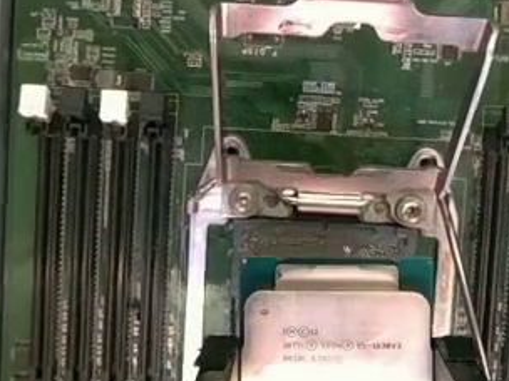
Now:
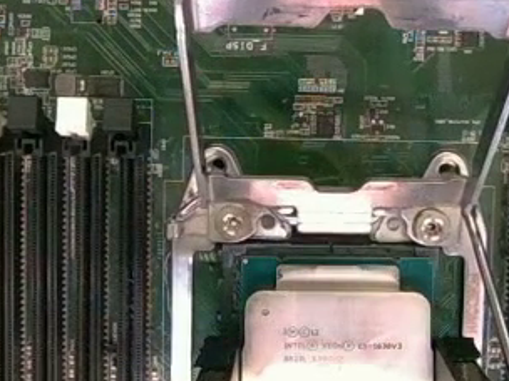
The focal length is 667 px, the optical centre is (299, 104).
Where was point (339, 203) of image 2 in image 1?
[333, 186]
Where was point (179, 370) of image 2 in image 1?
[192, 325]
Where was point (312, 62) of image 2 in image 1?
[315, 67]
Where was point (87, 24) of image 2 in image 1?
[125, 28]
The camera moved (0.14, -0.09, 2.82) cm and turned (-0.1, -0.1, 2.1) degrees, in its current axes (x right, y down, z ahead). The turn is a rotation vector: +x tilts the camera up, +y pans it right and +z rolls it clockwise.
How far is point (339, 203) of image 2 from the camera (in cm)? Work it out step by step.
Match in image 1: (333, 186)
Lens distortion: small
Corrected for the turn = (333, 186) rotated by (0.1, 0.1, -2.1) degrees = (337, 184)
Shift in y = 184 - 203 = -19 px
Pixels from centre = 184 - 104 = 80 px
Depth = (focal length × move down - pixels from centre × move ahead) / shift = (667 × (-0.09) - 80 × 2.82) / (-19) = (-60.03 - 225.6) / (-19) = -285.63 / (-19) = 15.0 cm
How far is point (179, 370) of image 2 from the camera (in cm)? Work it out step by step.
Match in image 1: (192, 325)
Lens distortion: small
Corrected for the turn = (192, 325) rotated by (0.1, 0.1, -2.1) degrees = (201, 327)
Shift in y = 327 - 370 = -43 px
Pixels from centre = 327 - 104 = 223 px
Depth = (focal length × move down - pixels from centre × move ahead) / shift = (667 × (-0.09) - 223 × 2.82) / (-43) = (-60.03 - 628.86) / (-43) = -688.89 / (-43) = 16.0 cm
